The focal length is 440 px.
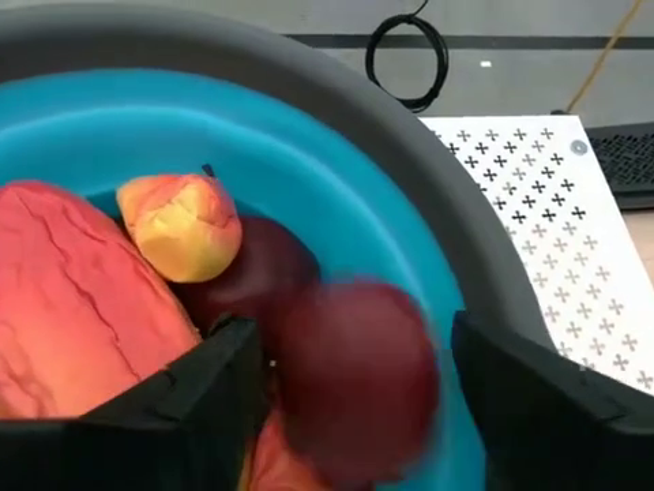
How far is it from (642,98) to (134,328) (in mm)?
2144

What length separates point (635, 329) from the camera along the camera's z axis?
19.3 centimetres

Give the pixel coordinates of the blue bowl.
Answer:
(447, 314)

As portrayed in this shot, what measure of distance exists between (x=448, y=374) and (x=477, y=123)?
0.522ft

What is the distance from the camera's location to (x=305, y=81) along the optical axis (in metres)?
0.128

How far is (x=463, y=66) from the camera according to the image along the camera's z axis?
1682mm

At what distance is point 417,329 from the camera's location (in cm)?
10.6

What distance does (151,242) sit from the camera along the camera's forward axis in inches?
4.56

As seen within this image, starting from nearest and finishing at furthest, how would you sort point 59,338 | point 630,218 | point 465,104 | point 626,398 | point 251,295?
1. point 626,398
2. point 59,338
3. point 251,295
4. point 630,218
5. point 465,104

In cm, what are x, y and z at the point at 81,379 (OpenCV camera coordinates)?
(-5.8, 3.2, 10.1)

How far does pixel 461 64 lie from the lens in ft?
5.522

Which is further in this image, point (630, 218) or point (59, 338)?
point (630, 218)

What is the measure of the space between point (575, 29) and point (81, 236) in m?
2.250

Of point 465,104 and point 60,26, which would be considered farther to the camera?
point 465,104

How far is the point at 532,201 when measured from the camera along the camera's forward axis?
0.704ft

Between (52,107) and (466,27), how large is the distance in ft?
6.399

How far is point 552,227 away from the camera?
209 mm

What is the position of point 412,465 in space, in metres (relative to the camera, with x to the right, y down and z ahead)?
(0.020, 0.053, 0.105)
